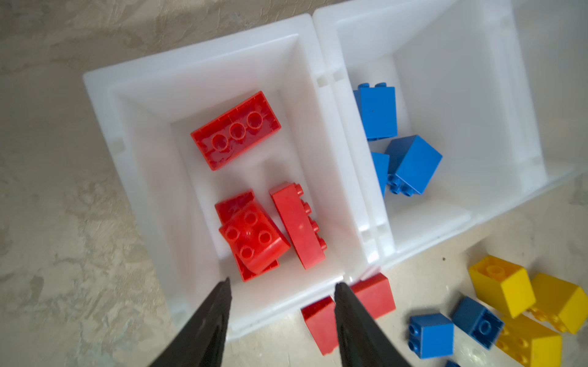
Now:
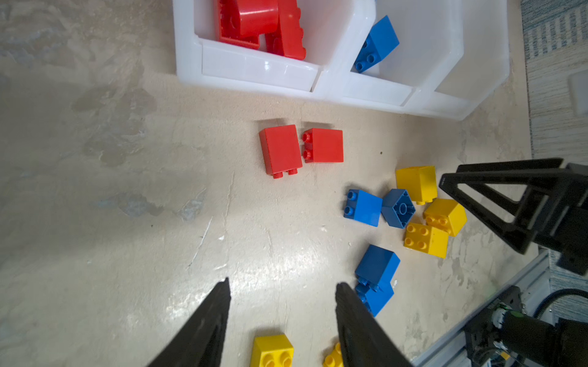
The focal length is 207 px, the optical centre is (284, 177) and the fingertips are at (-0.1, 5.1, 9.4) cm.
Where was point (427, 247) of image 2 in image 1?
[528, 361]
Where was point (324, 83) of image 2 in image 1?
[358, 268]
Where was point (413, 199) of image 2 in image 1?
[498, 313]
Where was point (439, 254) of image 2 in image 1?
[549, 365]
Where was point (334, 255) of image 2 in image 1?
out of view
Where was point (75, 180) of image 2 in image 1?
out of view
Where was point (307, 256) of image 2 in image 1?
out of view
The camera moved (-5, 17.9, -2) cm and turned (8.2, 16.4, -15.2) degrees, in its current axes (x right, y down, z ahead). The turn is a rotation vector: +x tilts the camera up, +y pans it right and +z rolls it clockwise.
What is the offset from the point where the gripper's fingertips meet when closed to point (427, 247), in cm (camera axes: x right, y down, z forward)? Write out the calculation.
Match in image 1: (528, 361)
Lens distortion: small
Corrected for the turn = (528, 361) rotated by (-8.2, -16.4, 15.2) degrees = (394, 418)
Shift in y = 418 − 247 = 171 px
Pixels from centre = 418 − 177 = 241 px
Depth = (focal length × move down − pixels from centre × move ahead) ÷ shift = (207 × 17.9 − 241 × (-2)) ÷ 171 = (3705.3 − (-482)) ÷ 171 = 4187.3 ÷ 171 = 24.5 cm
Right of the camera ≈ 17.0 cm
Down from the camera ≈ 7.7 cm
From the fingertips = (right, down, depth) − fingertips = (17.0, 7.7, 24.5) − (-0.1, 5.1, 9.4) = (17.1, 2.6, 15.1) cm
If I closed now, would that point be between the fingertips? no
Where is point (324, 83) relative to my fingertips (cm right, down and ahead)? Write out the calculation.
Match in image 1: (358, 268)
Lens distortion: small
Corrected for the turn = (358, 268) rotated by (-8.2, -16.4, 15.2) degrees = (269, 310)
Shift in y = 310 − 83 = 227 px
Pixels from centre = 310 − 177 = 133 px
Depth = (focal length × move down − pixels from centre × move ahead) ÷ shift = (207 × 17.9 − 133 × (-2)) ÷ 227 = (3705.3 − (-266)) ÷ 227 = 3971.3 ÷ 227 = 17.5 cm
Right of the camera ≈ 3.4 cm
Down from the camera ≈ -7.5 cm
From the fingertips = (right, down, depth) − fingertips = (3.4, -7.5, 17.5) − (-0.1, 5.1, 9.4) = (3.5, -12.6, 8.1) cm
If I closed now, would that point be between the fingertips? no
